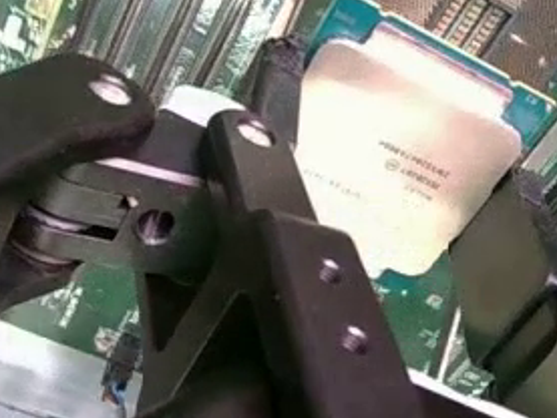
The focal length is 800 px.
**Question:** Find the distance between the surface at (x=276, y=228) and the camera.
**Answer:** 90 mm

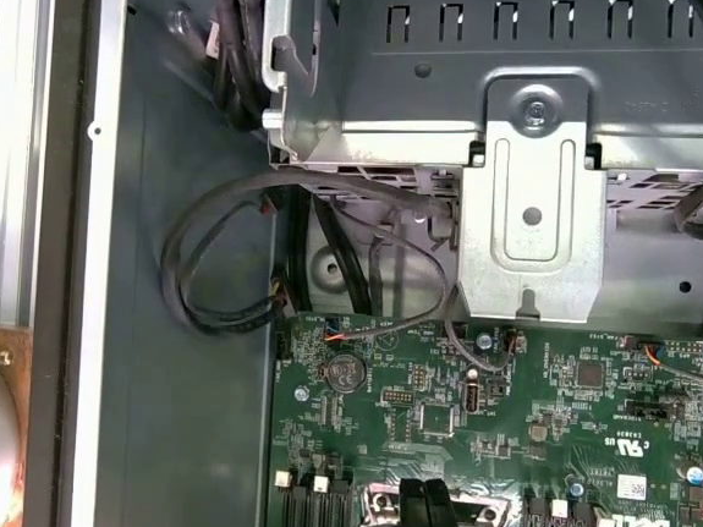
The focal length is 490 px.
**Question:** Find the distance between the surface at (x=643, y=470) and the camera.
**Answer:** 234 mm

